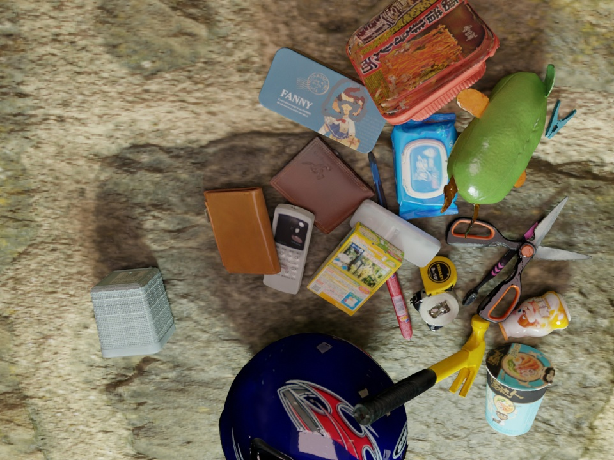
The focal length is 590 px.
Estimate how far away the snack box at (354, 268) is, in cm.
88.9
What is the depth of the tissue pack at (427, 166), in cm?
84.3
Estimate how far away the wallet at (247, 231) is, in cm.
86.7
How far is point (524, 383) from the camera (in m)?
0.900
